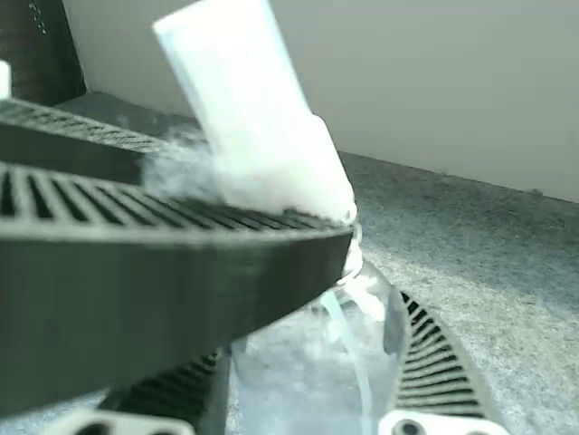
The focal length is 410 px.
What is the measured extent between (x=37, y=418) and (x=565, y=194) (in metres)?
0.470

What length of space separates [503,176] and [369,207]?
0.153m

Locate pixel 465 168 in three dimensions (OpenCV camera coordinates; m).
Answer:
(0.181, -0.055, 0.448)

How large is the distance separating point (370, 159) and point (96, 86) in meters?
0.492

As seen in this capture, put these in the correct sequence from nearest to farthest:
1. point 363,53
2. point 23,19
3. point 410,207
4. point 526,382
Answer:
point 526,382
point 410,207
point 363,53
point 23,19

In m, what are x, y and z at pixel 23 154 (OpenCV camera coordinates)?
(-0.049, -0.011, 0.073)

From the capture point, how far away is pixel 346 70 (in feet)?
1.510

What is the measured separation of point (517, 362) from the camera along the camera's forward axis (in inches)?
9.93

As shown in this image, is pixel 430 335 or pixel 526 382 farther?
pixel 526 382

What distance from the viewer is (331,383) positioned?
0.101 metres

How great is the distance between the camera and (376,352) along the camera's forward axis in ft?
0.328

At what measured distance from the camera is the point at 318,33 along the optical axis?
0.456 meters

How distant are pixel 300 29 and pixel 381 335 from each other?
0.438 metres

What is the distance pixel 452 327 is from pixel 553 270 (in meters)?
0.113

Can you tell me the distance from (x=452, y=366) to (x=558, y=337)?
0.228 m

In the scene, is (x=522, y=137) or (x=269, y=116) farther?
(x=522, y=137)

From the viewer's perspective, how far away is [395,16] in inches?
16.11

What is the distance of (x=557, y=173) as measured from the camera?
0.405 m

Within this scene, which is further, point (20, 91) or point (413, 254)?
point (20, 91)

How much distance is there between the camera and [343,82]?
46.9 centimetres

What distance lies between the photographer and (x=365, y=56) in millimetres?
443

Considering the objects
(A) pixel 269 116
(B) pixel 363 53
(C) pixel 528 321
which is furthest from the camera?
(B) pixel 363 53

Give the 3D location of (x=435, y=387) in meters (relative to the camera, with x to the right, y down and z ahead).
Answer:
(0.029, 0.036, 0.087)
